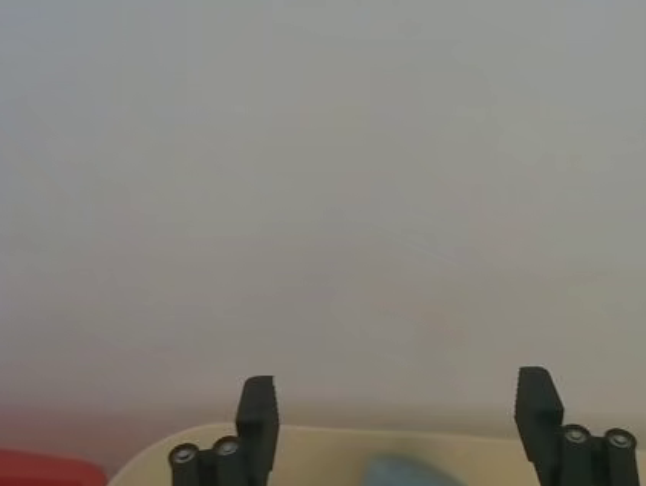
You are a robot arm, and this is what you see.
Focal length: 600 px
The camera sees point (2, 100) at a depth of 0.23 metres.
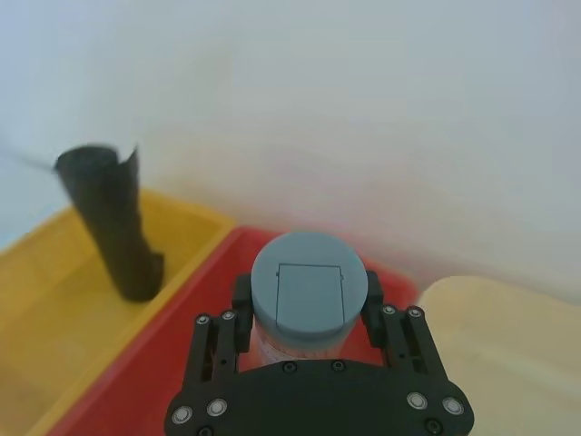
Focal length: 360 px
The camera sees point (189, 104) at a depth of 0.35 metres.
